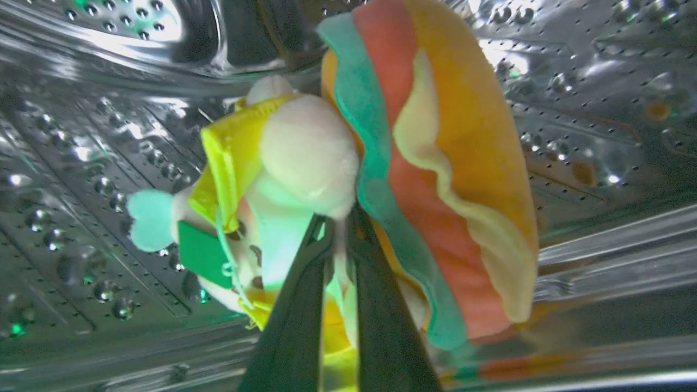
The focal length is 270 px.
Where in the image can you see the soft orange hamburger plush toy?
(435,164)

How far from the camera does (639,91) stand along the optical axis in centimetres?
22.1
